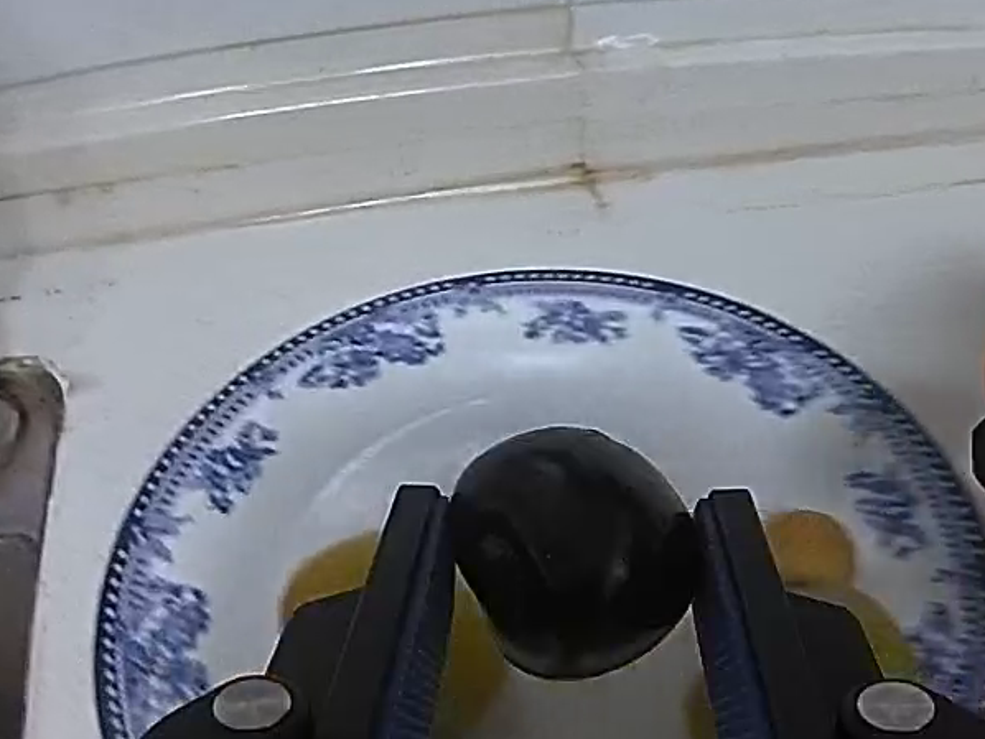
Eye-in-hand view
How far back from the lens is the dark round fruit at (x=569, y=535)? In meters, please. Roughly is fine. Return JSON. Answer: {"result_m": 0.11}
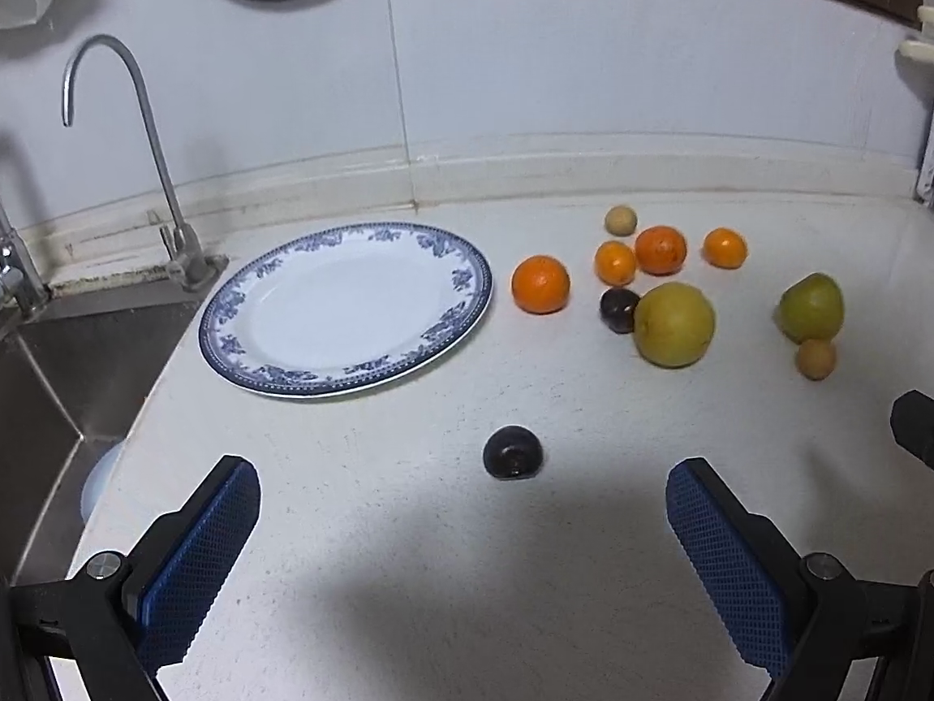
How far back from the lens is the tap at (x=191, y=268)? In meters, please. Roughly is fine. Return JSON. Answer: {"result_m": 0.43}
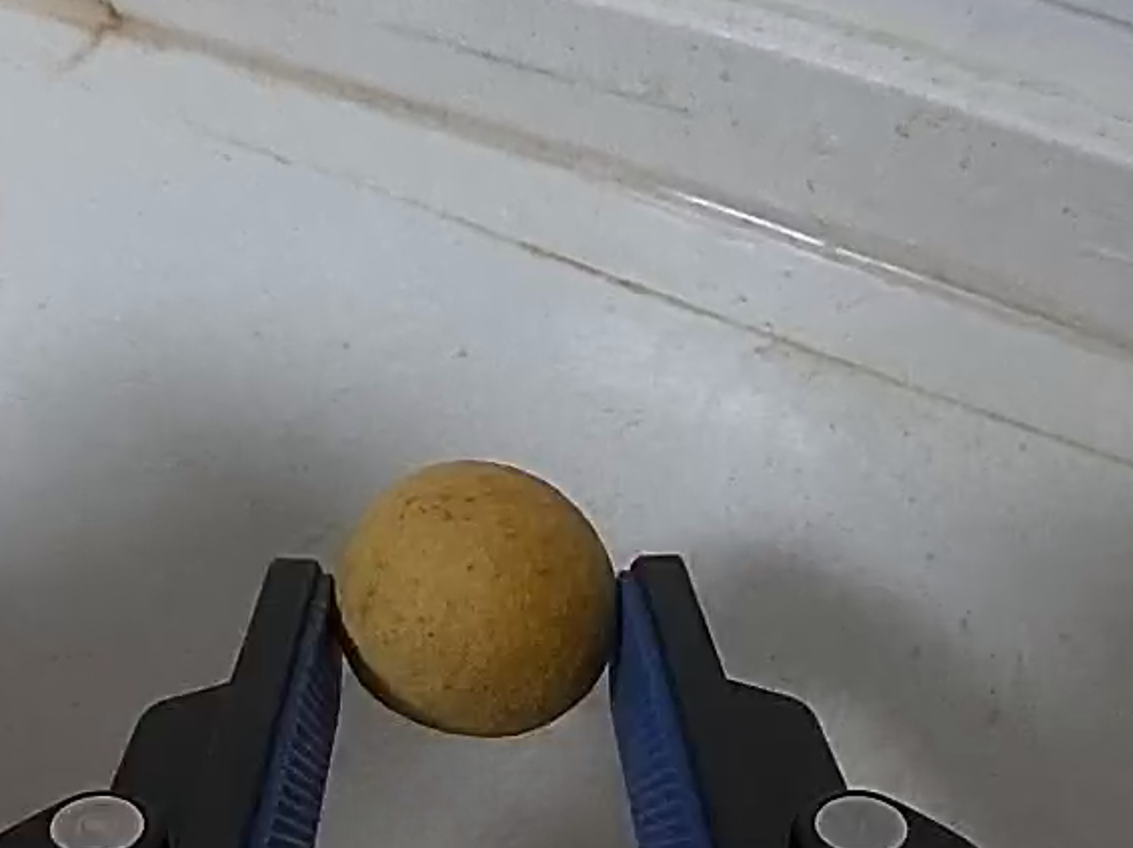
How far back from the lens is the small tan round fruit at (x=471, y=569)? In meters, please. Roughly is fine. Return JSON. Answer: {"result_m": 0.11}
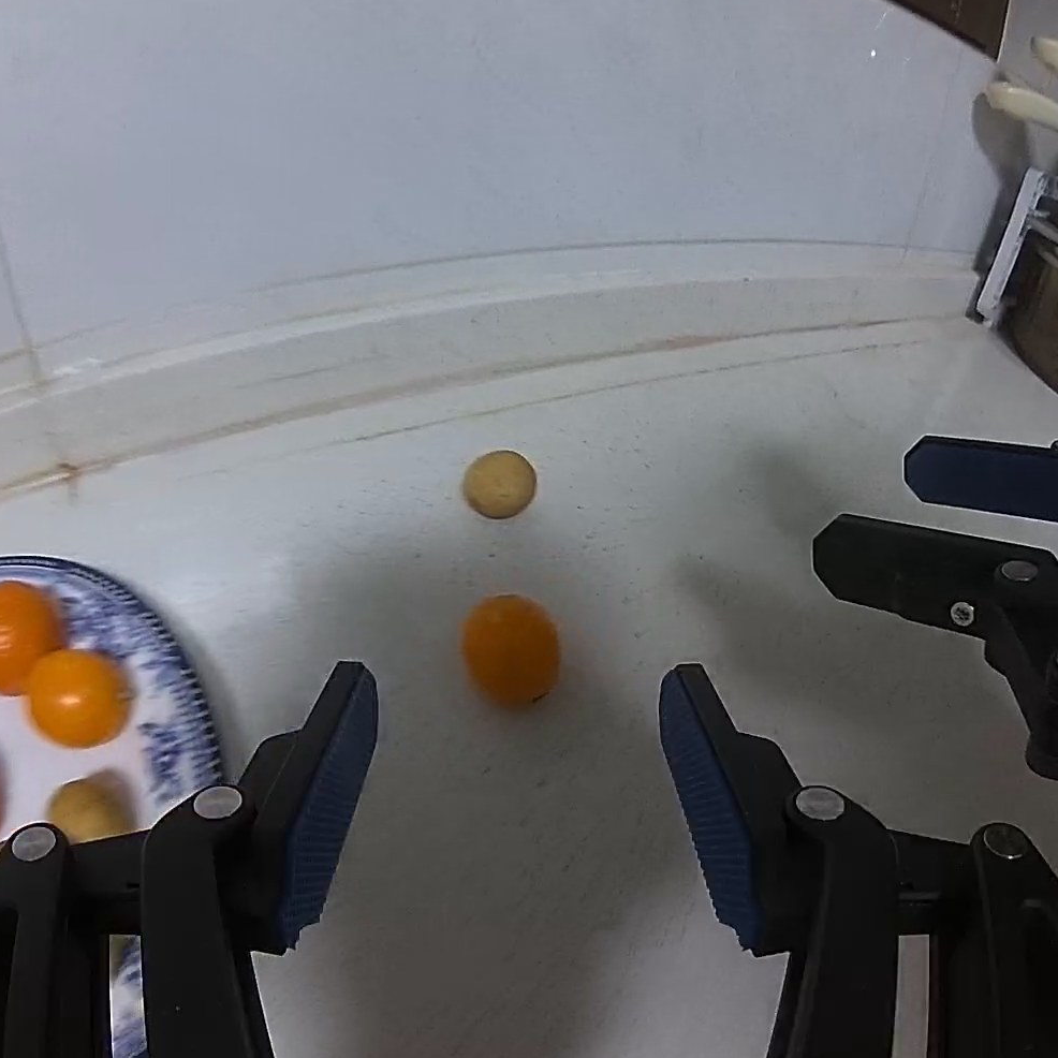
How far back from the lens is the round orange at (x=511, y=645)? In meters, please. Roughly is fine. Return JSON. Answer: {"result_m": 0.19}
